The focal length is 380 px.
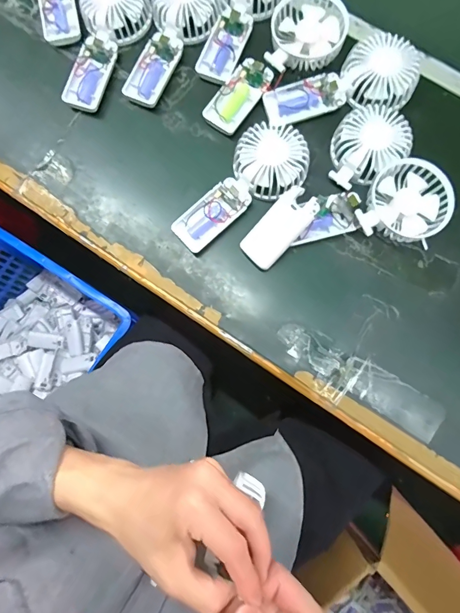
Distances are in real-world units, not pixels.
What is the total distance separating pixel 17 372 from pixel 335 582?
0.844 meters

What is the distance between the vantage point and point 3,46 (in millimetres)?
498

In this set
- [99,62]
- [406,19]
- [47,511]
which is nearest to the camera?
[47,511]

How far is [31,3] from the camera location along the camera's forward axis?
0.504 meters

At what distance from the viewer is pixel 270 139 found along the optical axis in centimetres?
42.6

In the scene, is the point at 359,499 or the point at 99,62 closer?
the point at 99,62

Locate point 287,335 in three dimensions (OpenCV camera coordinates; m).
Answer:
(0.066, 0.033, 0.430)

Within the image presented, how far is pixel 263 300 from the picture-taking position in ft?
1.445

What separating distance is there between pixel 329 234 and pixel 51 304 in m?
0.881

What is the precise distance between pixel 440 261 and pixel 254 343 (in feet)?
0.764

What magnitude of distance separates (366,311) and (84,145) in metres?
0.402

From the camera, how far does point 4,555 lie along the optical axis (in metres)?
0.278

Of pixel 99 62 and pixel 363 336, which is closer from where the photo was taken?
pixel 363 336

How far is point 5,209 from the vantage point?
1.023m

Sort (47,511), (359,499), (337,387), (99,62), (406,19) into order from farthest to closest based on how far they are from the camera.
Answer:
(406,19) → (359,499) → (99,62) → (337,387) → (47,511)

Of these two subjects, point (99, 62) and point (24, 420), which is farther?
point (99, 62)

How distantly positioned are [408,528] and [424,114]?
79.6 centimetres

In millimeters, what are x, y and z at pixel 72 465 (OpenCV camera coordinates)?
(-126, 127, 301)

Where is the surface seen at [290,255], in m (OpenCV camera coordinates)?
(0.071, -0.061, 0.446)

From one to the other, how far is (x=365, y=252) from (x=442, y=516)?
0.903 metres

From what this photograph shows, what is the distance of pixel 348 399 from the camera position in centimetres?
41.6

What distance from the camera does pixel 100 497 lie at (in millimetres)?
287

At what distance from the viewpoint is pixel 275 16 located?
457 millimetres
